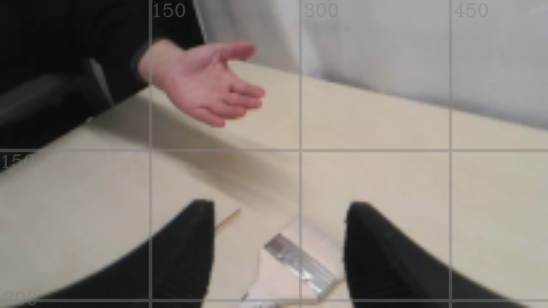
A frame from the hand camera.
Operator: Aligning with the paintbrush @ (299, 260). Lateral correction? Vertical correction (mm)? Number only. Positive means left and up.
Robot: (-26, -228)
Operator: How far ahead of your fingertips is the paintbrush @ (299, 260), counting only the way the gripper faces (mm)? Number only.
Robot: 272
